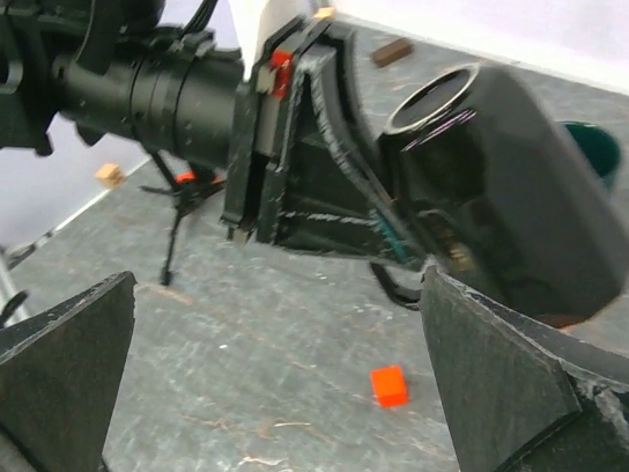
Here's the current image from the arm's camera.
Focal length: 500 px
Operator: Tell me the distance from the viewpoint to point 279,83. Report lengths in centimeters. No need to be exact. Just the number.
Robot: 20
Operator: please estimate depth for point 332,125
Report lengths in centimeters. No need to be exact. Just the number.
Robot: 21
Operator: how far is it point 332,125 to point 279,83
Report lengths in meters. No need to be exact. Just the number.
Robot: 0.03
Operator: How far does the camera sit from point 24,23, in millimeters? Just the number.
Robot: 212
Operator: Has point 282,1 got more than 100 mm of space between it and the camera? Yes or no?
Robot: yes
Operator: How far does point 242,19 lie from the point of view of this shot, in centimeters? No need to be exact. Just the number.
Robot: 19
